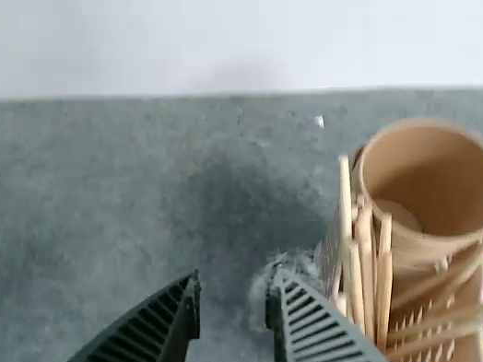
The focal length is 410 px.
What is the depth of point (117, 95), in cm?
49.7
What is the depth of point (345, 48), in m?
0.43
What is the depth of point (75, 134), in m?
0.47
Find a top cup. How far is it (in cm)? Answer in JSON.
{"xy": [422, 168], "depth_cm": 25.2}
